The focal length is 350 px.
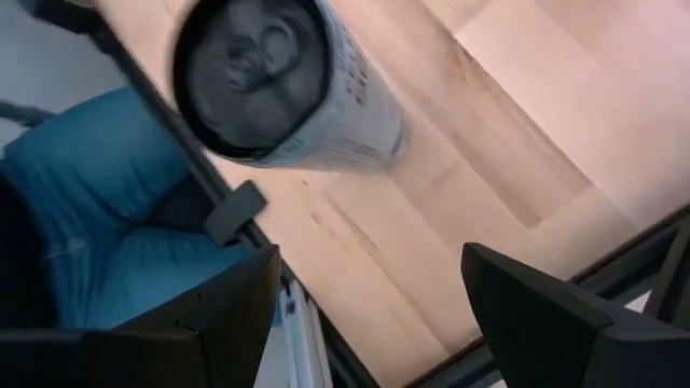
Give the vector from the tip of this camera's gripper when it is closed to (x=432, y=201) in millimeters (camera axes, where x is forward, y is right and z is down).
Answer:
(129, 51, -15)

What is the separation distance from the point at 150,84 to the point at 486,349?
33.9 centimetres

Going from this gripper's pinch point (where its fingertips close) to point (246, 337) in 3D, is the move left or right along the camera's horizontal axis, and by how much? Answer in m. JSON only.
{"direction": "left", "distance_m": 0.032}

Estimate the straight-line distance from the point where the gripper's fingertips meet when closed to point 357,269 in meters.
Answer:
0.15

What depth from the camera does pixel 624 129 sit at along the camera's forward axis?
20.1 cm

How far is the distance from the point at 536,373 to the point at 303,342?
0.19 metres

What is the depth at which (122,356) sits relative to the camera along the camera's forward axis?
0.04m

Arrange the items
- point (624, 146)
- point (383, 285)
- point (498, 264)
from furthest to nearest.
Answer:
point (383, 285), point (624, 146), point (498, 264)

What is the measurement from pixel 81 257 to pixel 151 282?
4.99 inches

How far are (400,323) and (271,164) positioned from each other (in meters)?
0.19

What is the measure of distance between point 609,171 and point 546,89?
61 mm

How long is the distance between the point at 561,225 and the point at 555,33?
11.6cm

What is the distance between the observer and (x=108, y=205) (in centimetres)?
59.4

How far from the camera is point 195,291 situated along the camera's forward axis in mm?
73

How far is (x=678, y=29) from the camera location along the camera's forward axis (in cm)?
19.0

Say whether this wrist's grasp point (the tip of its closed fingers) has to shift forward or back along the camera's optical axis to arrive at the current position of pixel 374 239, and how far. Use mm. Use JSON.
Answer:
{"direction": "forward", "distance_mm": 144}

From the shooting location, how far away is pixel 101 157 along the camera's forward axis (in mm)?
587

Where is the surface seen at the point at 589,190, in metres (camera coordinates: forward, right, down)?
(0.208, 0.149, -0.003)

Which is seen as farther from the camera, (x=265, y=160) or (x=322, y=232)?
(x=322, y=232)

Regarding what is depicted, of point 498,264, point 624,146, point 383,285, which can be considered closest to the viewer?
point 498,264

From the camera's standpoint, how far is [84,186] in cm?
58.3

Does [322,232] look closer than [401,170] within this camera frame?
No

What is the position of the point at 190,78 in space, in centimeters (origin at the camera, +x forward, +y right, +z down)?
(10.9, -4.7, -3.7)

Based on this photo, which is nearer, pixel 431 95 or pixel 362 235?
pixel 431 95

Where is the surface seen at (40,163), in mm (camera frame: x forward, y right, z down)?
(576, -501, -53)

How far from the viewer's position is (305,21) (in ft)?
0.31

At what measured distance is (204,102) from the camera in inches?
4.24
